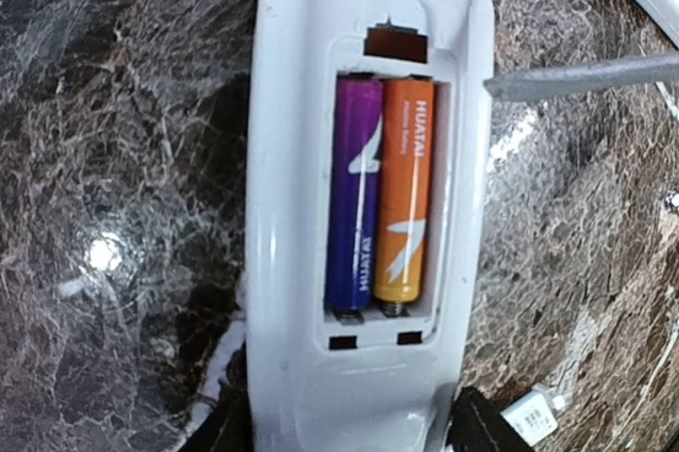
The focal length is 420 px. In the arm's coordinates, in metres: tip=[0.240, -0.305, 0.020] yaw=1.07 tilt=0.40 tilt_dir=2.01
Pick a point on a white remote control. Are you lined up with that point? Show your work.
White remote control: at (366, 370)
Spot straight below the gripper: (353, 410)
Error right in the picture ≈ -0.001 m
Error up in the picture ≈ 0.020 m
Picture right, in the arm's axes = (cos(yaw), sin(yaw)) = (cos(1.07), sin(1.07)) = (0.480, 0.877)
Picture up, in the arm's axes = (-sin(yaw), cos(yaw)) = (-0.877, 0.480)
Move = error right · picture right + error up · picture up = -0.001 · (0.480, 0.877) + 0.020 · (-0.877, 0.480) = (-0.018, 0.009) m
New position = tip + move = (0.240, -0.305) + (-0.018, 0.009) = (0.222, -0.296) m
Length of the move = √((-0.018)² + 0.009²) = 0.02012 m
Lined up (within 0.02 m)? 0.02012 ≥ 0.02, so no
